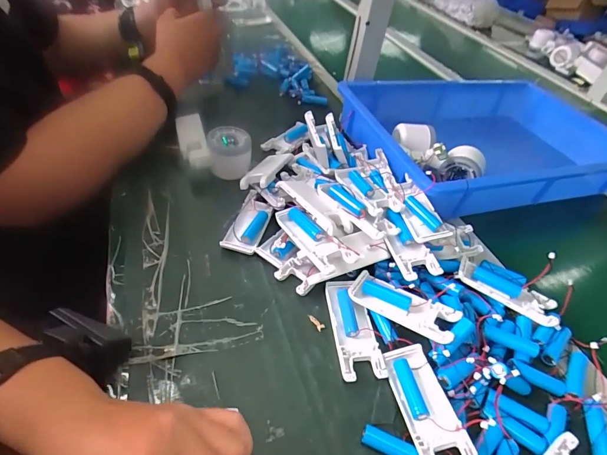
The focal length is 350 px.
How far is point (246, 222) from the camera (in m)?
0.427
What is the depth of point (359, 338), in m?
0.345
